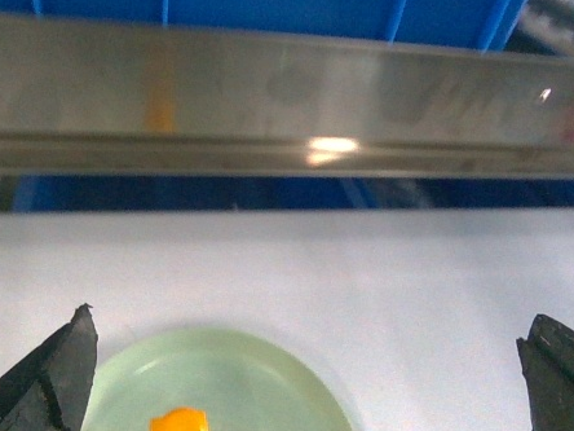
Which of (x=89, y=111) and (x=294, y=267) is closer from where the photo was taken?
(x=89, y=111)

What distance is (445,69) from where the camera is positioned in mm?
345

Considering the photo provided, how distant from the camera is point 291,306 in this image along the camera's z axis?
0.406 metres

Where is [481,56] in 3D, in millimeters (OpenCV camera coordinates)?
(126, -103, 347)

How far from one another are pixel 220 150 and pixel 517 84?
0.689 ft

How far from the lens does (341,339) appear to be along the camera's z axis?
0.395m

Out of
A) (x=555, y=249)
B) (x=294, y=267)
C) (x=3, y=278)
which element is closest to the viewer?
(x=3, y=278)

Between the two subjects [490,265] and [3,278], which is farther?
[490,265]

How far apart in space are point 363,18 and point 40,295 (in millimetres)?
287

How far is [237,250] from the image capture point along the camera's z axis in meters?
0.433

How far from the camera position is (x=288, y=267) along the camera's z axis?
17.03 inches

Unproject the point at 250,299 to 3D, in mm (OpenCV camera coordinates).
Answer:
(-29, 65, 401)

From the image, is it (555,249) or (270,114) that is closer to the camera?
(270,114)

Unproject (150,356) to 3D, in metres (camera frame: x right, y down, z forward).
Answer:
(-0.089, 0.092, 0.336)

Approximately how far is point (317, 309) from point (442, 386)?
4.21 inches

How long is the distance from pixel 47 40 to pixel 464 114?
27.4cm

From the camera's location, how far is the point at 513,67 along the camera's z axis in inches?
14.17

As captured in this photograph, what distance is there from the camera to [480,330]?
1.416 ft

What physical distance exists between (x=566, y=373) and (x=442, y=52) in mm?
285

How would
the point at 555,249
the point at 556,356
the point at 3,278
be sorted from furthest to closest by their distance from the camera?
1. the point at 555,249
2. the point at 3,278
3. the point at 556,356

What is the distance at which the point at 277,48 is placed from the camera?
0.307 meters

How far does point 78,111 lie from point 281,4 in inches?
5.27

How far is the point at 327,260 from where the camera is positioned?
447mm
